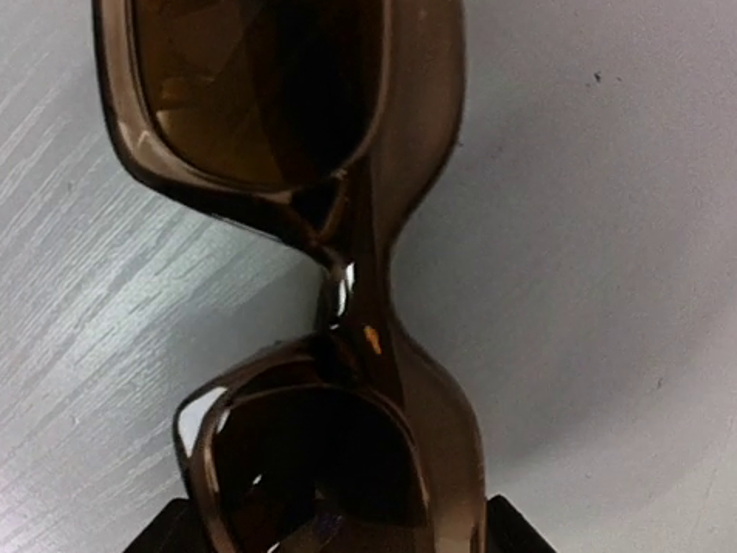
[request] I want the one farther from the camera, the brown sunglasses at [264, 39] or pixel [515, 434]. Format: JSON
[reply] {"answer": "pixel [515, 434]"}
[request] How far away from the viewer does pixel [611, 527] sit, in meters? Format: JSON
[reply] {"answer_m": 0.117}
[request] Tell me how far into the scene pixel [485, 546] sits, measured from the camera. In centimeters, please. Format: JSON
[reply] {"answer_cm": 8.0}
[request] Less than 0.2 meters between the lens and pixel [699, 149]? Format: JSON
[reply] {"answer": true}
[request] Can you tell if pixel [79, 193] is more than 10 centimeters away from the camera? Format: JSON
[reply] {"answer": false}
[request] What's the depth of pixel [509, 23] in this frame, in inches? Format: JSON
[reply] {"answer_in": 3.2}
